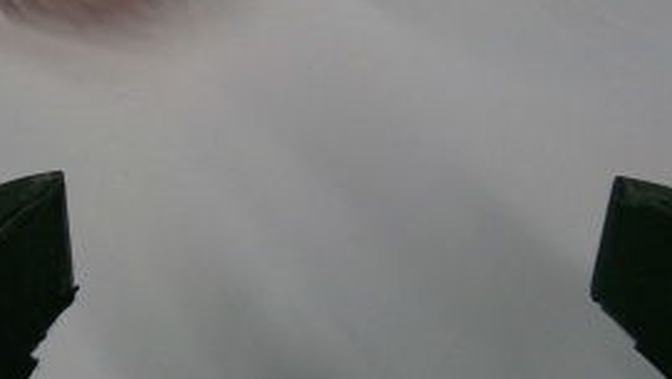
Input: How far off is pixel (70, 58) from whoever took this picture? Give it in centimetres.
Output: ~21.7 centimetres
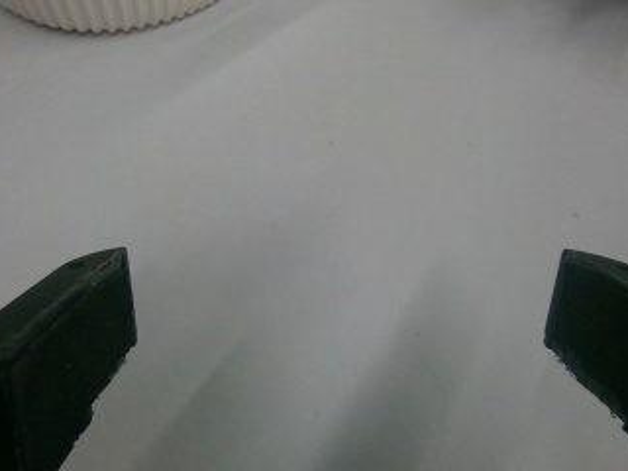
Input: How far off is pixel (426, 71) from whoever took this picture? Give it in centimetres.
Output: ~23.0 centimetres
